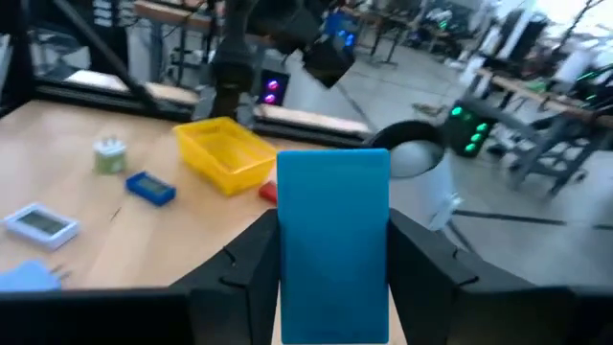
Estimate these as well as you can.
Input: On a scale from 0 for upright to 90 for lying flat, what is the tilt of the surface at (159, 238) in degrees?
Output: About 90°.
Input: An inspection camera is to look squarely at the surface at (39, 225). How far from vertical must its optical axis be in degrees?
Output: About 1°.
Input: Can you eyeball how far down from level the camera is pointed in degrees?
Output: About 32°.
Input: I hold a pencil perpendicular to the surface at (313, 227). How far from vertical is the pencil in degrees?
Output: About 60°.
